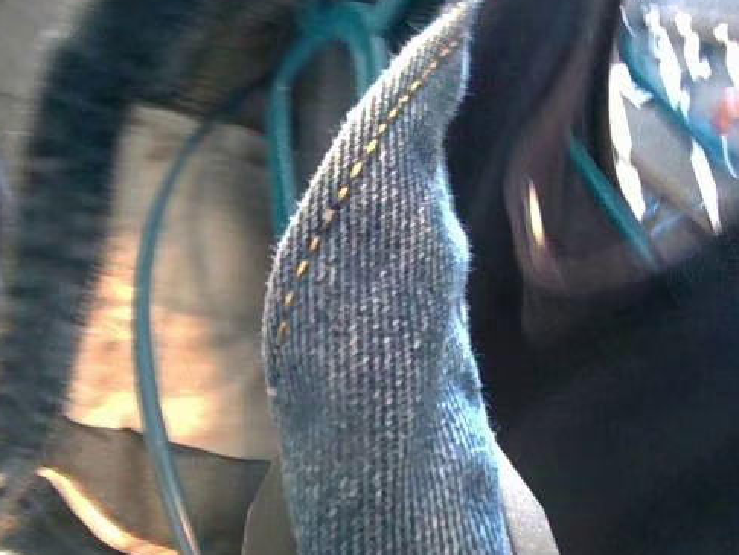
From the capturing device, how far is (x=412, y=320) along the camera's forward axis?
61 millimetres

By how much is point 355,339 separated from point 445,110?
0.025m

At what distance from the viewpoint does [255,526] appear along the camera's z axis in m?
0.067

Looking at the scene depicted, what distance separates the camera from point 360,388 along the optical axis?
5.9 cm

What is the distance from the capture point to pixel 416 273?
61mm

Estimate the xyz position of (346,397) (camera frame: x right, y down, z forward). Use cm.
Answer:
(-0.2, 1.1, 5.9)

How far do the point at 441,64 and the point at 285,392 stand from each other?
3.7 cm

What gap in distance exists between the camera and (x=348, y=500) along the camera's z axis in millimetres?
59

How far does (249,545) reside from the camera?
0.067 meters

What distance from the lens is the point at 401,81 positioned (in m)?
0.063

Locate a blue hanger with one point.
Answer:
(151,400)

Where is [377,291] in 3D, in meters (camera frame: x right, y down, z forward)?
(0.001, 0.001, 0.060)

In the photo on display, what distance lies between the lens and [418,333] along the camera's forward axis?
6.1cm

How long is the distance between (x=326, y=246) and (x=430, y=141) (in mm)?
15

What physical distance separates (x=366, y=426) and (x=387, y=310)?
0.037 feet
